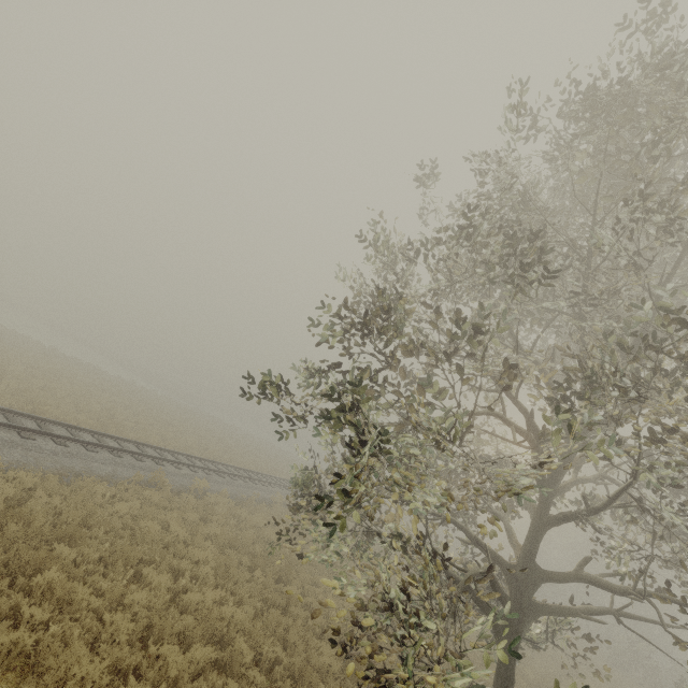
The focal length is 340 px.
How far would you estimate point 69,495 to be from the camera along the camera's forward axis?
10062 millimetres

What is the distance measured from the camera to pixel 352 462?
7664 mm

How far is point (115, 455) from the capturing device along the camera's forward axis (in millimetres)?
13648

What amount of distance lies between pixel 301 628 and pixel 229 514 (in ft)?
25.3

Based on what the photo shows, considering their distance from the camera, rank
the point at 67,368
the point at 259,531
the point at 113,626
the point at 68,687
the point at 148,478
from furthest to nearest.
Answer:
the point at 67,368, the point at 259,531, the point at 148,478, the point at 113,626, the point at 68,687

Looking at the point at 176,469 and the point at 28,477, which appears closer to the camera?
the point at 28,477

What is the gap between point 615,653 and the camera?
2584 centimetres

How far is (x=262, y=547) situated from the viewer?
1372 cm

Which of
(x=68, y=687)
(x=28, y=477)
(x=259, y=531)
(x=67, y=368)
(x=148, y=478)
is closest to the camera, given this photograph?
(x=68, y=687)

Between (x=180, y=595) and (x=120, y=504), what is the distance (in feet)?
12.0

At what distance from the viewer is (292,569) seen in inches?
516

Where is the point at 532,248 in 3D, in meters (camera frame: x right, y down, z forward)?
(3.44, -1.73, 6.27)

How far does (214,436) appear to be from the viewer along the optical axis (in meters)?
33.1

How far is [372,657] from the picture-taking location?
6016mm

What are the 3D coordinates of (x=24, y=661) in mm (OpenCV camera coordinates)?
(-4950, 4917, 5324)

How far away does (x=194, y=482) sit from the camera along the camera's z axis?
16.3 m

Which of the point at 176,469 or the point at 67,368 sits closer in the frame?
the point at 176,469

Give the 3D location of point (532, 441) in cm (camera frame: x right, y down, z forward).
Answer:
(466, 240, 849)

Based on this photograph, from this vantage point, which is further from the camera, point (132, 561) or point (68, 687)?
point (132, 561)

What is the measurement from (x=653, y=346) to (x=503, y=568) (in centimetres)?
687

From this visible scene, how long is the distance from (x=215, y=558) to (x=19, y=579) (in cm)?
539
